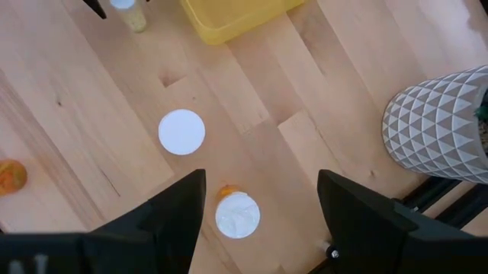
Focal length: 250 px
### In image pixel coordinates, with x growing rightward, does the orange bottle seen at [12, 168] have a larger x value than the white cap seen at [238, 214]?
no

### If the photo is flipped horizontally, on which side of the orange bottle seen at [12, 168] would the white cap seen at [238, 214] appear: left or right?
left

